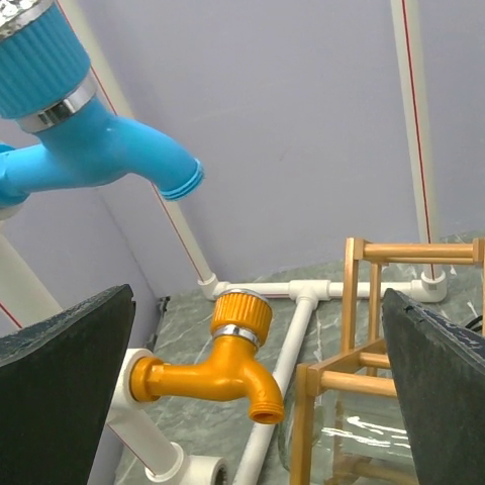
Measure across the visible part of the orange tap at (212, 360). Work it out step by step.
Actual size ≈ 6.7 cm
Endpoints: (206, 399), (225, 292)
Size in the image = √((225 − 206)² + (399 − 292)²) = 109 px
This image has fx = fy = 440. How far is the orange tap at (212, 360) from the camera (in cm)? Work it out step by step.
Depth = focal length × actual size ÷ size in the image = 440 × 6.7 ÷ 109 = 27.0 cm
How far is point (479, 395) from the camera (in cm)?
8.0
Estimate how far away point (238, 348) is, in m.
0.265
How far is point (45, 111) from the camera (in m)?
0.140
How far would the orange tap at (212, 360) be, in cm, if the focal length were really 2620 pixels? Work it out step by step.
Depth = focal length × actual size ÷ size in the image = 2620 × 6.7 ÷ 109 = 161.0 cm
